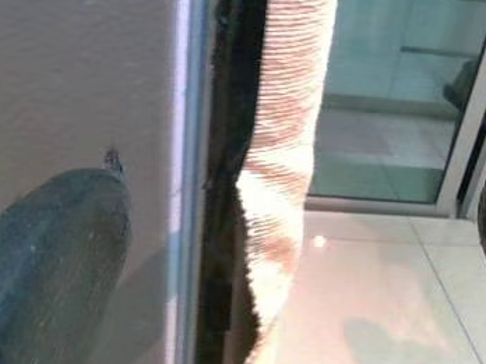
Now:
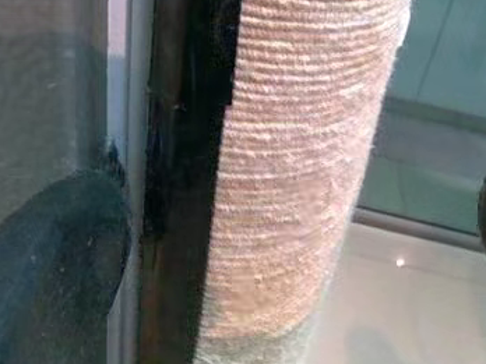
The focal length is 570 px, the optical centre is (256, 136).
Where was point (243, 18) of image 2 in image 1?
out of view
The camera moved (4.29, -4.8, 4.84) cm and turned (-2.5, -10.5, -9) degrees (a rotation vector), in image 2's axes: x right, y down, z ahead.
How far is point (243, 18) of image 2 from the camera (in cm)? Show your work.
Match in image 1: out of view, so can't triangulate
Depth ≈ 8.6 cm
